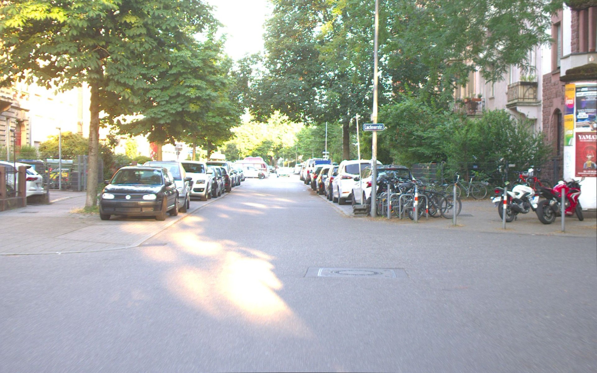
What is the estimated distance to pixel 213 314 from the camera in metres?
10.1

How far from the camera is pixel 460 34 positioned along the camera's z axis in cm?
2940

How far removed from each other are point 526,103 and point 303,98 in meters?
13.1

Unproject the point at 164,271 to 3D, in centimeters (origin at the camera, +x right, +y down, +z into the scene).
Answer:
(-173, 115, 1389)

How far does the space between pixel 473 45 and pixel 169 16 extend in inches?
353

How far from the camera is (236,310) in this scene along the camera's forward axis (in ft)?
34.0

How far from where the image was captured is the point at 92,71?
28765 mm

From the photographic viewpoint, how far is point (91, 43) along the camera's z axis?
28864 mm

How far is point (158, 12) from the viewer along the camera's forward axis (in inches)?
1217

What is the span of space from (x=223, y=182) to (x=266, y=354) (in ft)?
130

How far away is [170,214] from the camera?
2842cm

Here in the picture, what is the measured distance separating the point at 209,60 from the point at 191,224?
21.1 metres

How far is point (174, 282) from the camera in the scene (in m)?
12.7

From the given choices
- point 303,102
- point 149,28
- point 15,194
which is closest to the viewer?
point 149,28

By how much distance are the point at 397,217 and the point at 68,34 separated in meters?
11.6

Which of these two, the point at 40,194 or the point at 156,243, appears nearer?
the point at 156,243

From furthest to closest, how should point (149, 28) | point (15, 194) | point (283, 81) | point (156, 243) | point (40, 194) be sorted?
point (283, 81), point (40, 194), point (15, 194), point (149, 28), point (156, 243)

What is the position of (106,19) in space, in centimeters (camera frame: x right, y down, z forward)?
(-519, -443, 2910)

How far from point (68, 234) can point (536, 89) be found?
3176 cm

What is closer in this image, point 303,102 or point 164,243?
point 164,243

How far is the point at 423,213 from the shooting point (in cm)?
2875

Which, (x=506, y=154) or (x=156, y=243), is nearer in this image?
(x=156, y=243)

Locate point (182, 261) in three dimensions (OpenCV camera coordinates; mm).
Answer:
(-1666, 1142, 15543)
